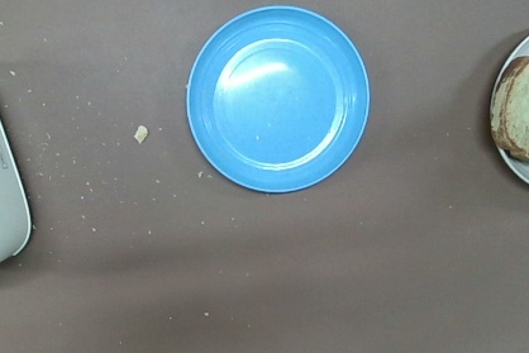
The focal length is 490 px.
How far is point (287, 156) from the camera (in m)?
0.552
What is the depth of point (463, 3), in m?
0.537
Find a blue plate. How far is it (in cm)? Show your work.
Location: (279, 89)
Opposite edges: (278, 6), (278, 191)
Span in pixels = 191 - 6 = 185 px
True span ≈ 19.8 cm
Distance = focal length × true span / span in pixels = 490 × 19.8 / 185 = 52.4 cm
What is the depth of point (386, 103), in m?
0.552
